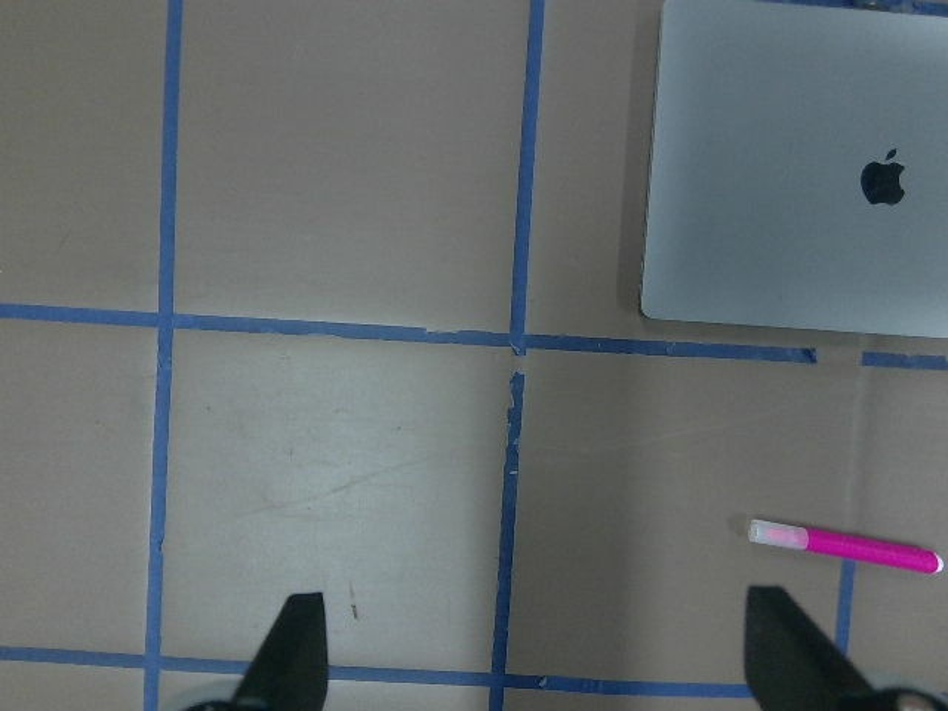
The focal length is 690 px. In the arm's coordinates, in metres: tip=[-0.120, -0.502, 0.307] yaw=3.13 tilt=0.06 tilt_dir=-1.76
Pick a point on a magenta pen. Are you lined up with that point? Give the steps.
Magenta pen: pixel (821, 541)
Spot straight below the gripper: (491, 420)
Offset right in the picture ≈ 0.224 m
Offset up in the picture ≈ -0.084 m
Picture right, in the arm's axes = (cos(yaw), sin(yaw)) = (cos(3.13), sin(3.13)) = (-1.000, 0.012)
Picture up, in the arm's axes = (-sin(yaw), cos(yaw)) = (-0.012, -1.000)
Move = offset right × picture right + offset up × picture up = 0.224 × (-1.000, 0.012) + (-0.084) × (-0.012, -1.000) = (-0.223, 0.087) m
Target = tip + move = (-0.120, -0.502) + (-0.223, 0.087) = (-0.343, -0.415) m
Length of the move = √((-0.223)² + 0.087²) = 0.239 m
Lined up (within 0.02 m)? 0.239 ≥ 0.02, so no
